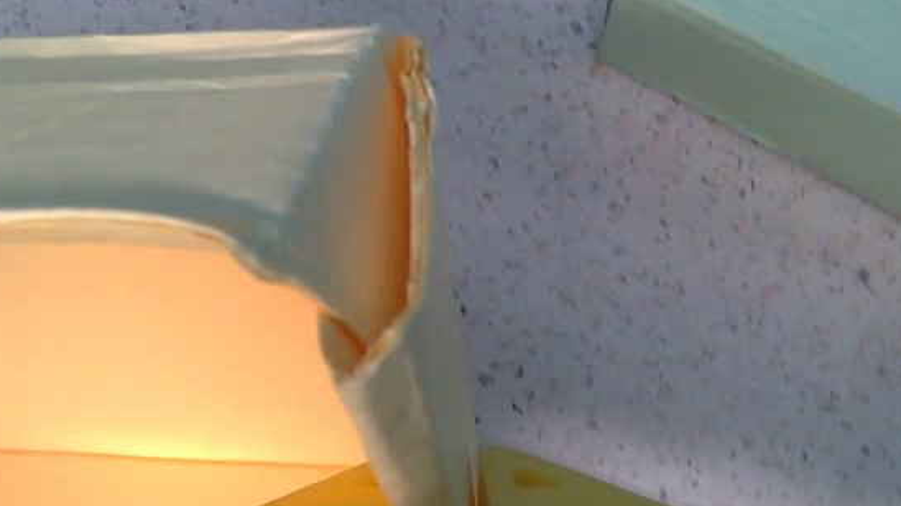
does the tool need to go right to center on the green box at (844, 20)

Yes

gripper pushed 200 mm where it points... still short of the green box at (844, 20)?

No

